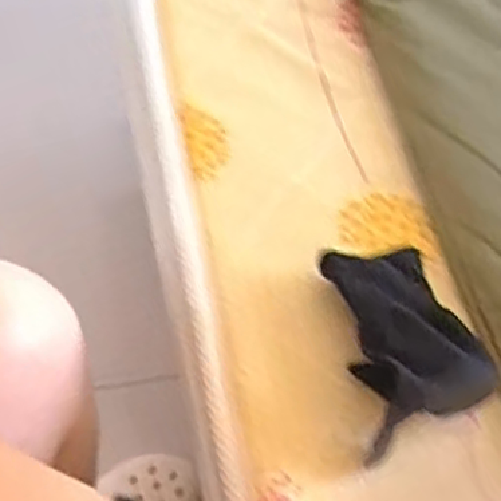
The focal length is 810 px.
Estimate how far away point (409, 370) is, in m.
0.455
